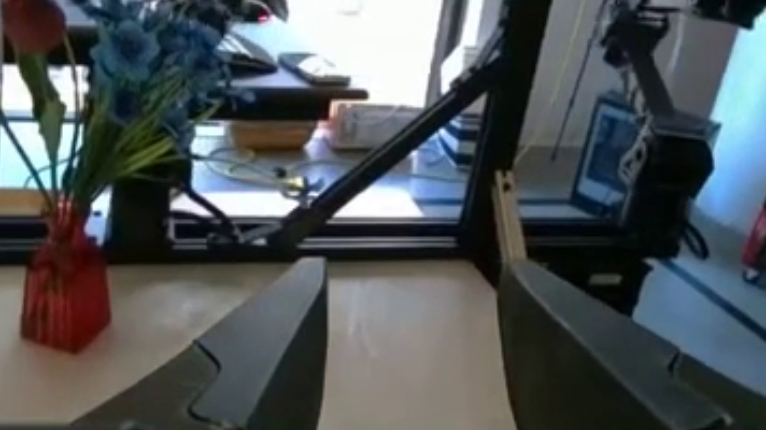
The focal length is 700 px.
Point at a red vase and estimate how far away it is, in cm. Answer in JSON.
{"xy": [65, 319], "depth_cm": 53.1}
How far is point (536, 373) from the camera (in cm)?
8.5
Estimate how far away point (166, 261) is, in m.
0.685
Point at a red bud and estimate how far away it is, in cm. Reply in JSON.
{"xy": [31, 11], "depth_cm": 37.4}
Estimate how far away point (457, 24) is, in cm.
364.3
